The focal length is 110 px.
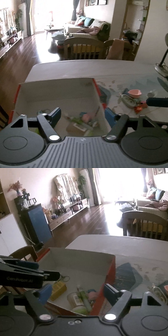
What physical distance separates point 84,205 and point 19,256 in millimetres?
3800

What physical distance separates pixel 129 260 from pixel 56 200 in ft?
10.18

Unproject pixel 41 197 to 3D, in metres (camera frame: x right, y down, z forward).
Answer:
(-1.113, -1.471, 2.559)

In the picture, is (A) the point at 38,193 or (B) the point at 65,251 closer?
(B) the point at 65,251

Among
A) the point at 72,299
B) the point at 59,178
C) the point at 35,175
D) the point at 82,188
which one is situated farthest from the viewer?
the point at 82,188

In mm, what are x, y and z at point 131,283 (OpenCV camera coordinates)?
(170, 111, 361)

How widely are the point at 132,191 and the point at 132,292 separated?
4.71m

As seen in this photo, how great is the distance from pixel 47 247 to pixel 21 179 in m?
1.80

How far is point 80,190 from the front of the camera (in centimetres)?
396.9

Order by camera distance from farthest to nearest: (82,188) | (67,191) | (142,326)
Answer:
(82,188) > (67,191) > (142,326)

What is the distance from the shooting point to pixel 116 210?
3300mm

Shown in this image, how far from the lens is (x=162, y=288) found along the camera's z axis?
0.31 meters

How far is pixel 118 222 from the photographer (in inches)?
106.54

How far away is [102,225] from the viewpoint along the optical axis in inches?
105.99

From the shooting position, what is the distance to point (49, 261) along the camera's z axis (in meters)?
0.46

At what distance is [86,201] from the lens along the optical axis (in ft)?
13.58

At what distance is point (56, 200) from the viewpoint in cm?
294.3

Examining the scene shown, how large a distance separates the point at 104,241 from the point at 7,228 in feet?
5.74

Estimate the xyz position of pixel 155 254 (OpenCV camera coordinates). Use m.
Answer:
(0.344, 0.006, 0.451)

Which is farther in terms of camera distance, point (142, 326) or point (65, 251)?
point (65, 251)

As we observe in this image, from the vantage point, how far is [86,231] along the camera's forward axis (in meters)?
2.56

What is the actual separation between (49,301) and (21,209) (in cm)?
228.6

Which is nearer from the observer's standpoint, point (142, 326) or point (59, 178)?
point (142, 326)
